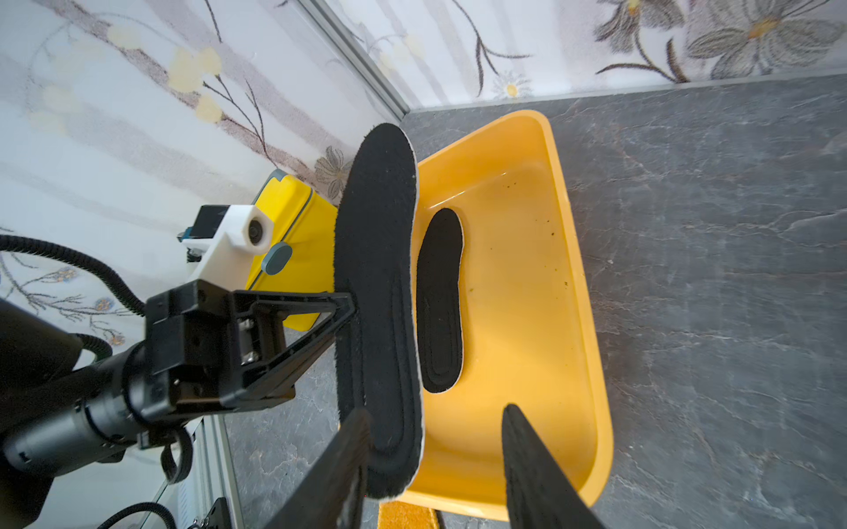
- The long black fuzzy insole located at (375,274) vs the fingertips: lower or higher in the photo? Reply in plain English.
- In the photo, the long black fuzzy insole located at (375,274) appears higher than the fingertips.
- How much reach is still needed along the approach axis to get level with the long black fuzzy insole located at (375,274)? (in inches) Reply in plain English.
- Looking down the gripper's axis, the fingertips are behind the long black fuzzy insole located at (375,274) by 4.6 in.
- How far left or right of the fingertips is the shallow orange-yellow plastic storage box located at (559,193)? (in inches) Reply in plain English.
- To be in line with the shallow orange-yellow plastic storage box located at (559,193), the fingertips should slide 4.4 in right.
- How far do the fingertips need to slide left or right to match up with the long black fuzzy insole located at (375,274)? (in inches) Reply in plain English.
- The off-center distance of the long black fuzzy insole located at (375,274) from the gripper centerline is 1.5 in left.
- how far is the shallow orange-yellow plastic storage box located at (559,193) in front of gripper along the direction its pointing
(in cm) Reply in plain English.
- Measured along the approach axis, the fingertips are short of the shallow orange-yellow plastic storage box located at (559,193) by 19.3 cm.
